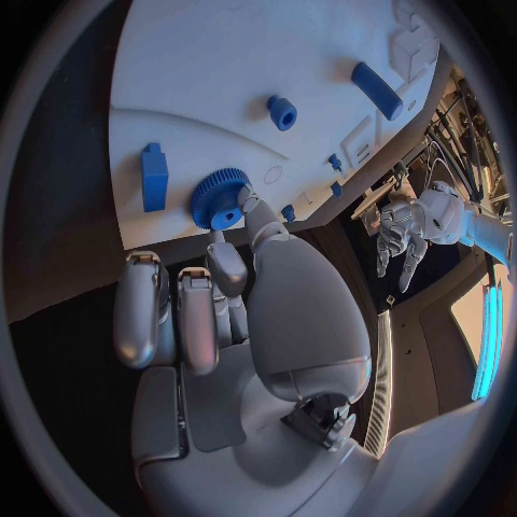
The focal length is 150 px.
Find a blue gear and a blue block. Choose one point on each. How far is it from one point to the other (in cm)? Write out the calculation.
Blue gear: at (214, 205), depth ≈ 11.4 cm
Blue block: at (155, 175), depth ≈ 5.2 cm
Offset in the image plane ≈ 1.3 cm
Depth offset = 11.4 − 5.2 = 6.2 cm
Distance = √(offset in the image plane² + depth offset²) = √(1.3² + 6.2²) = 6.3 cm
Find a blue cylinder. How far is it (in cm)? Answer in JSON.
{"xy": [284, 115], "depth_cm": 5.8}
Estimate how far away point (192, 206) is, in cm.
11.0
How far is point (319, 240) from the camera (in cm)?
139.1
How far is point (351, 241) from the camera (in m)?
2.284
